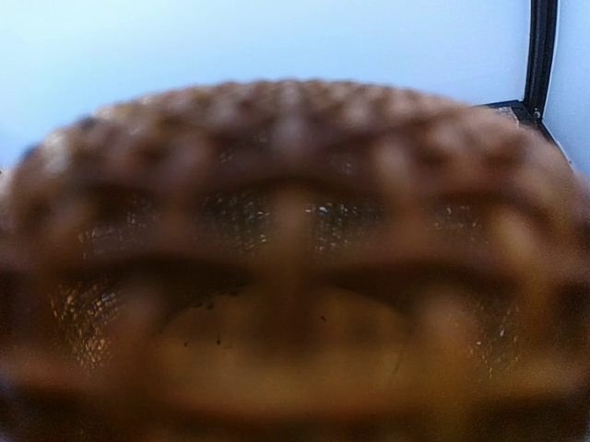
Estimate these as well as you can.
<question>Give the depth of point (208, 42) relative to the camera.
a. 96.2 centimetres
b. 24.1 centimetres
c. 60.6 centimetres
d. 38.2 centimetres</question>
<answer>d</answer>
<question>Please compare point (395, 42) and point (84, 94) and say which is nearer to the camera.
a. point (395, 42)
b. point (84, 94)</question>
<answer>a</answer>
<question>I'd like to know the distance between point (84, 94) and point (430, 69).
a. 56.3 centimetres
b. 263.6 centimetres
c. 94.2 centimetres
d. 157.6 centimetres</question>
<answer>a</answer>
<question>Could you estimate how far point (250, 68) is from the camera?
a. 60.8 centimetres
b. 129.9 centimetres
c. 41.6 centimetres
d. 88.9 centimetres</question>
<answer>c</answer>
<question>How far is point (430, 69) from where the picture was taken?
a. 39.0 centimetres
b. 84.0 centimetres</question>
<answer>a</answer>
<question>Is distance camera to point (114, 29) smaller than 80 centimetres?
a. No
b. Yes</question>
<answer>b</answer>
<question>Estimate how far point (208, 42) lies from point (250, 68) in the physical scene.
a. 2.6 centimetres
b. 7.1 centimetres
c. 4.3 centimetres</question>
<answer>b</answer>
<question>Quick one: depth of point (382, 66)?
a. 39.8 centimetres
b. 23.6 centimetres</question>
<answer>a</answer>
